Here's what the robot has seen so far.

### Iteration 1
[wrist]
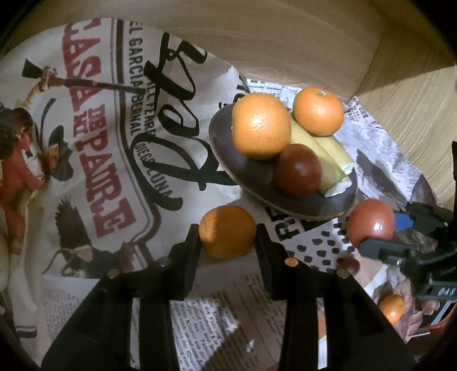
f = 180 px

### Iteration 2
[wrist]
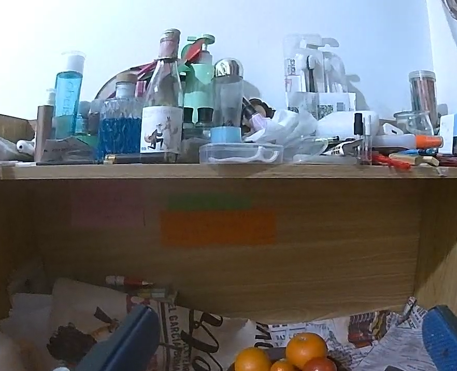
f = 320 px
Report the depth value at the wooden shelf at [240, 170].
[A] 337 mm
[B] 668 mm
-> A
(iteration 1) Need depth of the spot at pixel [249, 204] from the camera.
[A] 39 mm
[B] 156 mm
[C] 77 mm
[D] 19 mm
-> B
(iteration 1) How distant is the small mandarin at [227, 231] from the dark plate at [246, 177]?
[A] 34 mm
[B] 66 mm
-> B
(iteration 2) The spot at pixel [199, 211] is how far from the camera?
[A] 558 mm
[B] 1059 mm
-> A
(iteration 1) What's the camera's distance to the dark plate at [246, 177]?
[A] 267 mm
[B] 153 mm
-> B
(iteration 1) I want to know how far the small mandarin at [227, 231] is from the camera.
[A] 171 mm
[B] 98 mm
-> B
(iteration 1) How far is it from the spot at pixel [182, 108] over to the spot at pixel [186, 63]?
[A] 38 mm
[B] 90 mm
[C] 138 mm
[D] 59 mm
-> D
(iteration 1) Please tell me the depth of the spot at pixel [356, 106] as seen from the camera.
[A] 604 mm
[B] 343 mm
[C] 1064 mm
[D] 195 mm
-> B
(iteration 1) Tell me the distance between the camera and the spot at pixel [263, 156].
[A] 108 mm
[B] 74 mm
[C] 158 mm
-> C
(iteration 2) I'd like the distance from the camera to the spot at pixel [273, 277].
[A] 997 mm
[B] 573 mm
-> B
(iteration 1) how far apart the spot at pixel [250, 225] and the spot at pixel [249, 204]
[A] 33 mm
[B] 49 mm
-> B
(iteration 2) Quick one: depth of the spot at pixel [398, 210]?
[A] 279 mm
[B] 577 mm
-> B
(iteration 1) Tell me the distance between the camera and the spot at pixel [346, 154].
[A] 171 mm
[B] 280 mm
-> A
